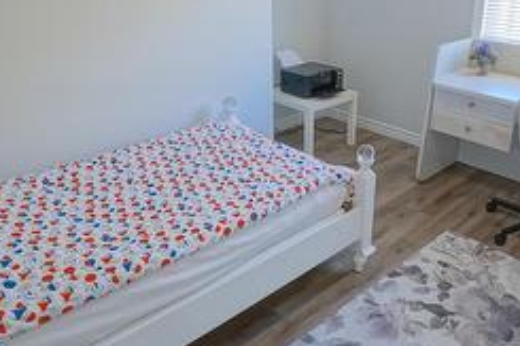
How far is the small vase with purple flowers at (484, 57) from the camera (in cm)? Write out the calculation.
Opposite edges: (482, 39), (482, 74)
True size ≈ 25.0 cm
Size in the image = 74 - 39 = 35 px
Focal length ≈ 460 px
Distance from the camera = focal length × true size / size in the image = 460 × 25.0 / 35 = 328.6 cm
